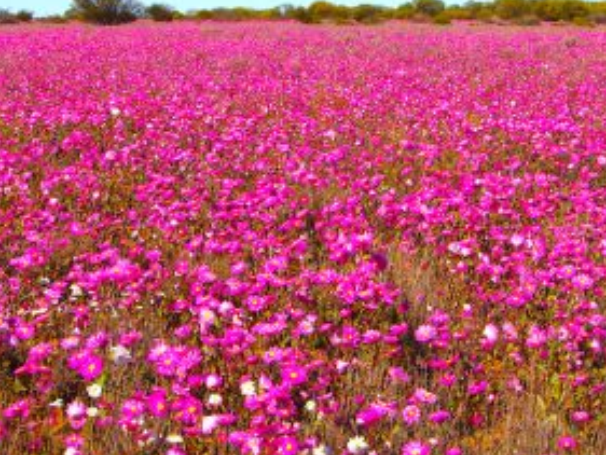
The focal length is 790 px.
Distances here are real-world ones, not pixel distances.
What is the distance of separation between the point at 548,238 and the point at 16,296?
3.61 m

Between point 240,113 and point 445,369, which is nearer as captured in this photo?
point 445,369

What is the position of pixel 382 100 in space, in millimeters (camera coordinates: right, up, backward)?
(1165, 1856, -11463)

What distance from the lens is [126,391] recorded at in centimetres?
356

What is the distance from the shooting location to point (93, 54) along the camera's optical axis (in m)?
18.9

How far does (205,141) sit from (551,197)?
12.4ft

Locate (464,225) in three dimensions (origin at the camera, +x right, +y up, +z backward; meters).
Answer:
(1.21, 0.02, -5.91)

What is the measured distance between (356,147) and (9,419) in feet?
17.8

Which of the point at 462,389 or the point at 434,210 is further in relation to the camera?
the point at 434,210

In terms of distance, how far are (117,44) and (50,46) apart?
2019 millimetres

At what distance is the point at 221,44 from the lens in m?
22.8

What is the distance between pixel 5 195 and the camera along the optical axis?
264 inches

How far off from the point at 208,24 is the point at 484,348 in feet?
116

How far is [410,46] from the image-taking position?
2203 cm

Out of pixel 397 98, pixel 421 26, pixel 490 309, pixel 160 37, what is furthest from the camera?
pixel 421 26

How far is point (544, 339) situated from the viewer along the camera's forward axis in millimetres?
3926

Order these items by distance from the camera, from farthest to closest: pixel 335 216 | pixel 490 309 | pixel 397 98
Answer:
pixel 397 98, pixel 335 216, pixel 490 309

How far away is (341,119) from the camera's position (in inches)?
390

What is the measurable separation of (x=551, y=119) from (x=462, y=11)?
159 feet

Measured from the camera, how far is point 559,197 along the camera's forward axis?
22.2ft

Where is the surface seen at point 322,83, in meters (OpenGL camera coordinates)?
(0.34, 2.48, -13.48)

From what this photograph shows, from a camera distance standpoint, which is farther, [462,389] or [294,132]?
[294,132]

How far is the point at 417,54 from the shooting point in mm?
19202
